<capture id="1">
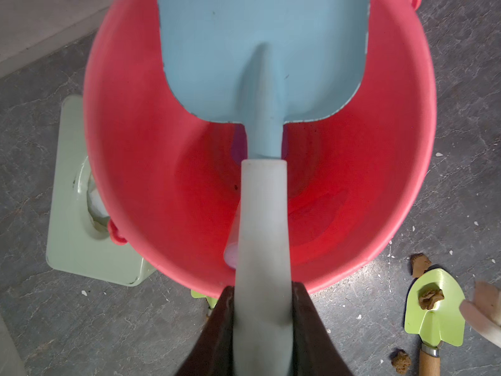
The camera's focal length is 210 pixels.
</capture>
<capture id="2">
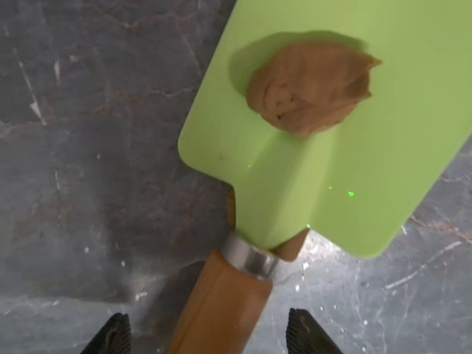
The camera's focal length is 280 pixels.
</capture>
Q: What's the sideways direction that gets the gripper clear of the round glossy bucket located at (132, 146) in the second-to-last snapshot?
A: Right
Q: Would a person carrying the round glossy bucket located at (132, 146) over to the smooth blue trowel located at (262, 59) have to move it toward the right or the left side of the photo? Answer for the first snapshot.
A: Right
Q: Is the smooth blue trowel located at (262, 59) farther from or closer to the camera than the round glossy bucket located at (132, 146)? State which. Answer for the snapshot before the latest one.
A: Closer
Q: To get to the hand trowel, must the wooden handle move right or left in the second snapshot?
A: Right
